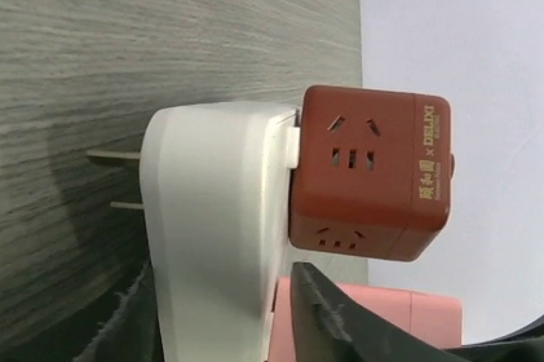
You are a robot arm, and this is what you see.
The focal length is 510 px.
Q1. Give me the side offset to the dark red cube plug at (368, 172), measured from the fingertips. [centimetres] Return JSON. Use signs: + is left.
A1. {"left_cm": -4.9}

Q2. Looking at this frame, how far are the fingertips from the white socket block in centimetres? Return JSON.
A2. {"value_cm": 2.7}

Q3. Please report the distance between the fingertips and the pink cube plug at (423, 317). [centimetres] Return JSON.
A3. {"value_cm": 6.7}

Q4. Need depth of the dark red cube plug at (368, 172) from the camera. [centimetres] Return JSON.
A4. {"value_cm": 17.8}

